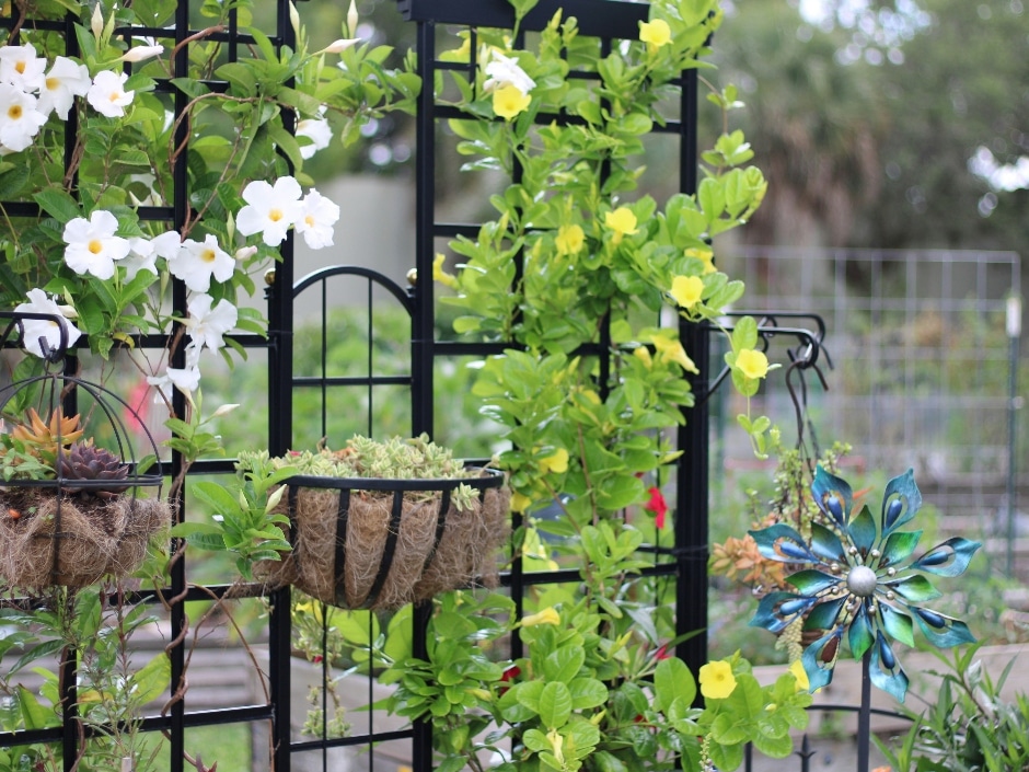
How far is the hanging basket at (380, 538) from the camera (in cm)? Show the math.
Edge pixels: (257, 562), (499, 551)
True size ~ 35.2 cm
Size in the image = sqrt((499 - 257)**2 + (562 - 551)**2) = 242 px
Focal length ~ 2690 px
Depth = focal length * true size / size in the image = 2690 * 35.2 / 242 = 391.3 cm
